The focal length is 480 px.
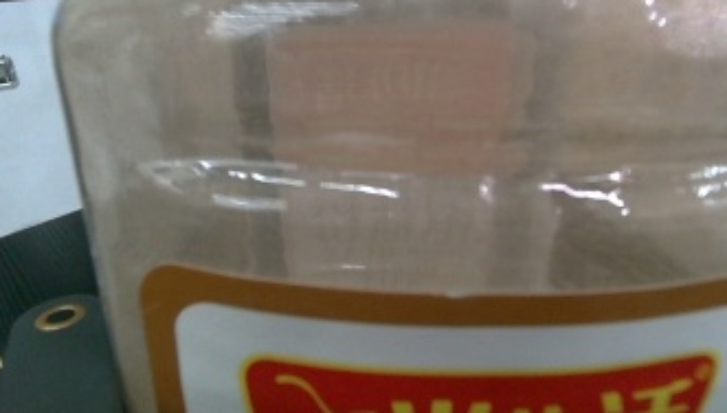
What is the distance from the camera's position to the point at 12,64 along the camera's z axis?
1477mm

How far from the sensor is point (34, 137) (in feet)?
5.192

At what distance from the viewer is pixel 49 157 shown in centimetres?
163.3

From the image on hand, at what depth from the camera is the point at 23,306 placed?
291 millimetres

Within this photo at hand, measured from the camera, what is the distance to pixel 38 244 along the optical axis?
335mm

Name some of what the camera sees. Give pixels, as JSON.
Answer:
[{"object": "jar", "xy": [442, 194]}]

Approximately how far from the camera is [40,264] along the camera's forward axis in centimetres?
32.2

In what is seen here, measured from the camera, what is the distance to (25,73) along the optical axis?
1.507 metres
